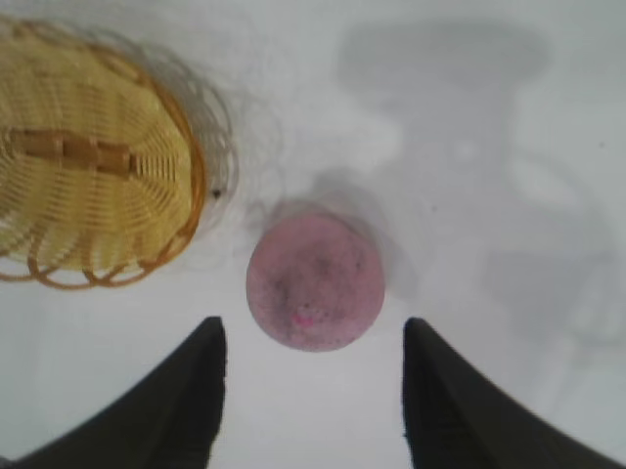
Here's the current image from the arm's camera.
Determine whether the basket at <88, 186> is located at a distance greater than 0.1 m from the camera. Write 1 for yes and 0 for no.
1

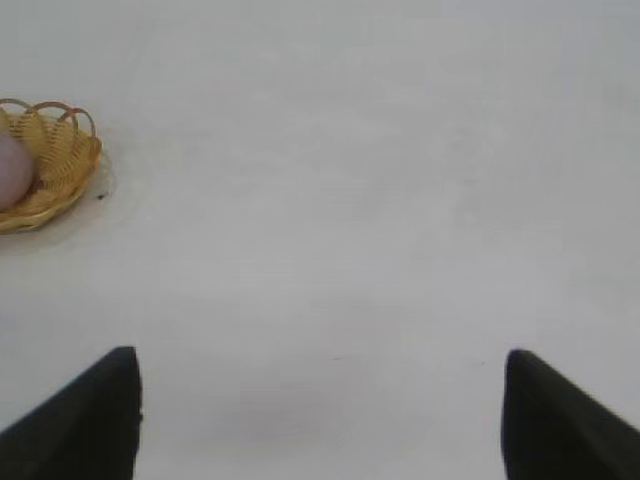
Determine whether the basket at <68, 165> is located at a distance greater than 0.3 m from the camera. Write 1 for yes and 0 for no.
1

